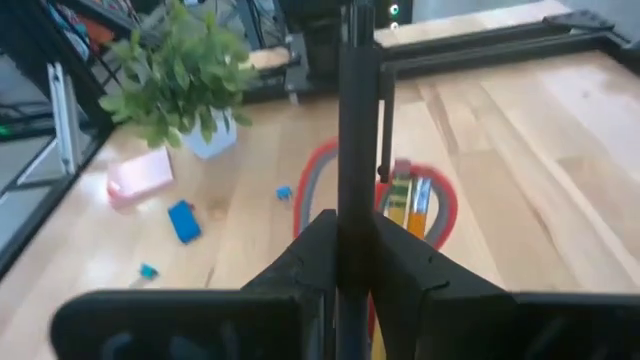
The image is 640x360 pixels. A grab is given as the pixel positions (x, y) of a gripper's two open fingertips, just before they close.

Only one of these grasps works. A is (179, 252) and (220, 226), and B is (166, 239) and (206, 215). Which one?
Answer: B

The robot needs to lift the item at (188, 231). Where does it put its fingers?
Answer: [[166, 233], [204, 212]]

